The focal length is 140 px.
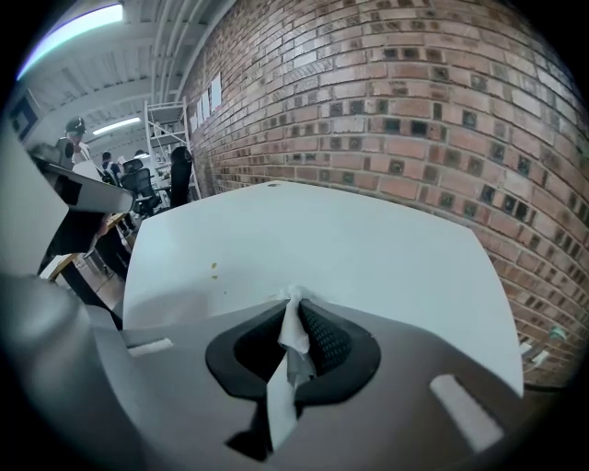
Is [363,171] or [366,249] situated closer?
[366,249]

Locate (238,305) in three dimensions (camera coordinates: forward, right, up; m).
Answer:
(0.119, -0.056, -0.071)

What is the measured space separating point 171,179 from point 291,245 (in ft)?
4.705

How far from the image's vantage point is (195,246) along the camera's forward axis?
0.204 meters

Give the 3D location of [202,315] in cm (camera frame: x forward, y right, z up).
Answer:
(10.9, -9.2, -8.2)

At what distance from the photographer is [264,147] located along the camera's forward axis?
26.03 inches

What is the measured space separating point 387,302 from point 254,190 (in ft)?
1.705

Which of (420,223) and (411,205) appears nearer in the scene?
(420,223)

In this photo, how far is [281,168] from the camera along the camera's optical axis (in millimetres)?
648

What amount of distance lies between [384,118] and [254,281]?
20.15 inches

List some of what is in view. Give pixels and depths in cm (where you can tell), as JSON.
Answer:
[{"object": "tissue", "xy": [292, 325]}, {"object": "table", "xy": [368, 239], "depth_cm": 21.1}]

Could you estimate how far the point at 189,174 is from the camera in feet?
4.042

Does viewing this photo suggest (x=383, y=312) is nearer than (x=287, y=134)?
Yes

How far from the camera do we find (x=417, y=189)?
12.56 inches

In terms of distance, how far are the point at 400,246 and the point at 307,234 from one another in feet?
0.506

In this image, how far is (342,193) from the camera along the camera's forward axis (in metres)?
0.450

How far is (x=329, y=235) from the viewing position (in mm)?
223

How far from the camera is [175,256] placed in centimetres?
17.9
